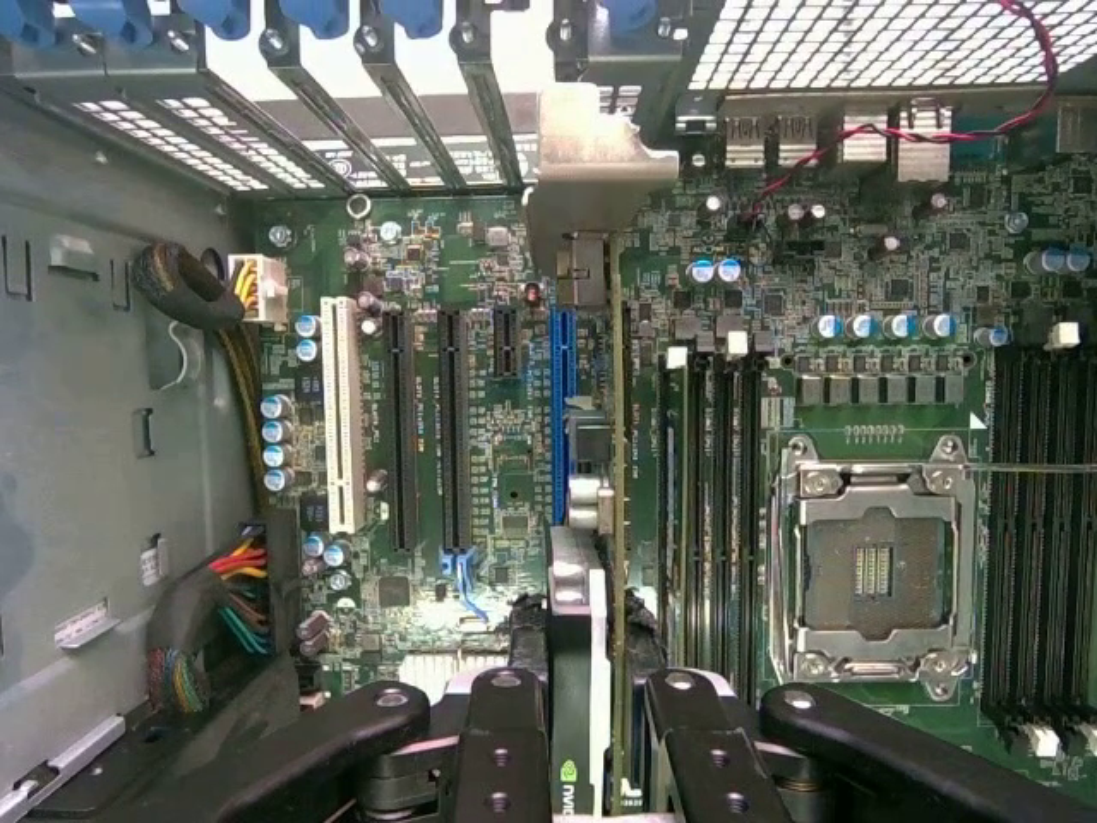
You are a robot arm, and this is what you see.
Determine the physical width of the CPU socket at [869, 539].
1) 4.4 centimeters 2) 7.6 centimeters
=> 2
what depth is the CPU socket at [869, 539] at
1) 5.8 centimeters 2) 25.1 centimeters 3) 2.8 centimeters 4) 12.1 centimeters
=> 2
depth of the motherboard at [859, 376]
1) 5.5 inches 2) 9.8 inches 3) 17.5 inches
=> 2
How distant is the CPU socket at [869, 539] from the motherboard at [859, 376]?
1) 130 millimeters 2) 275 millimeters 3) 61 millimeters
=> 3
